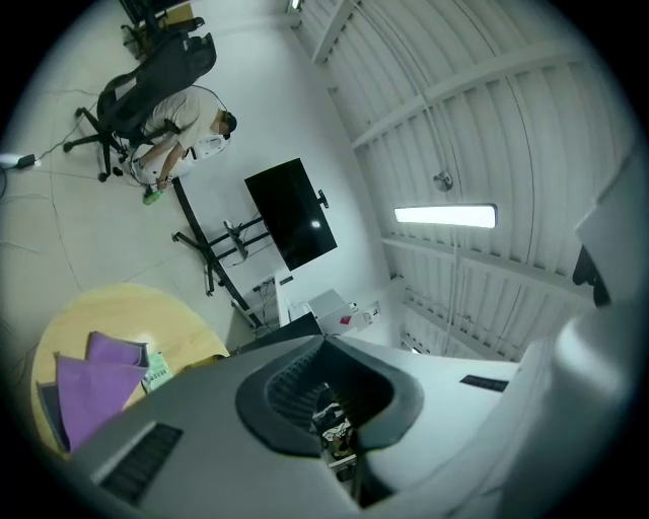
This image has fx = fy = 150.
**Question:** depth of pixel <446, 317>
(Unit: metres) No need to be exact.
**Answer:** About 3.6 m from the camera.

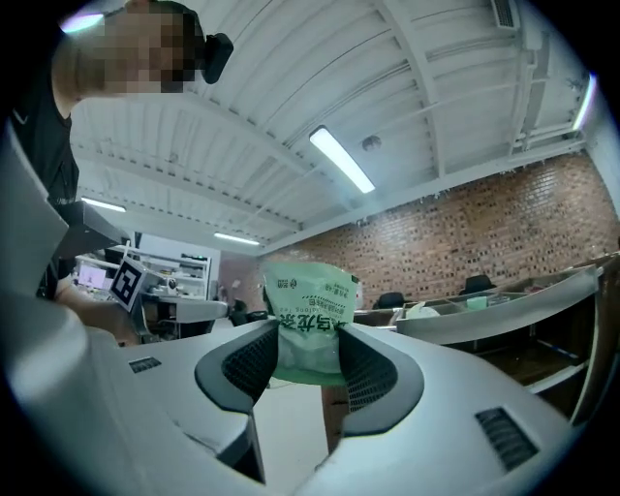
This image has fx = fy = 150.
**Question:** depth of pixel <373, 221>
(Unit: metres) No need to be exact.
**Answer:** About 3.7 m from the camera.

